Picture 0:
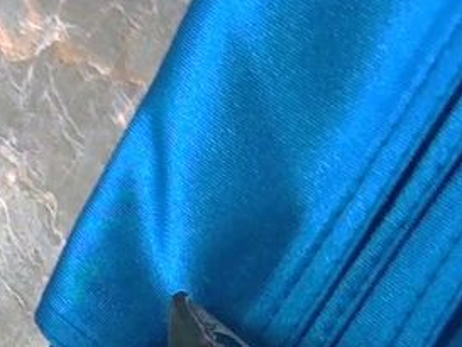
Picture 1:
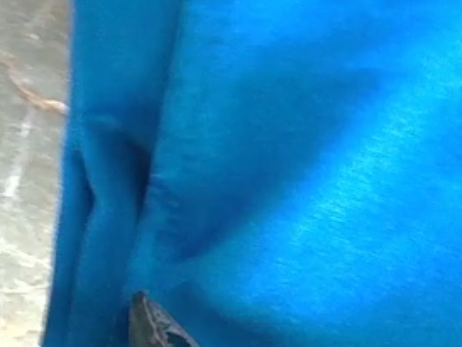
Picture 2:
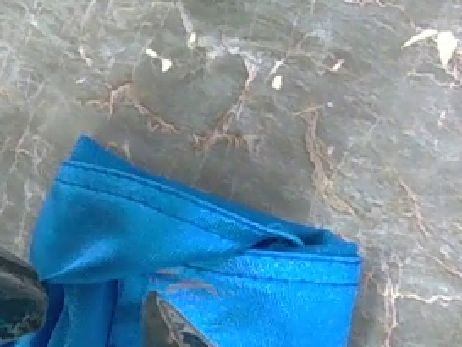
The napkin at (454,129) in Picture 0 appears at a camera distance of five inches.
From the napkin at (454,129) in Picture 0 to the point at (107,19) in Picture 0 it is four inches.
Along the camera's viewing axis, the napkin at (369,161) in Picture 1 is six inches out.
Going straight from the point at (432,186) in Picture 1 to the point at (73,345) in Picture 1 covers three inches.
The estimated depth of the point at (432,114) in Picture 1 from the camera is six inches.
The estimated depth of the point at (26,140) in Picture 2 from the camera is eight inches.
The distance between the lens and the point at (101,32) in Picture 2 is nine inches.
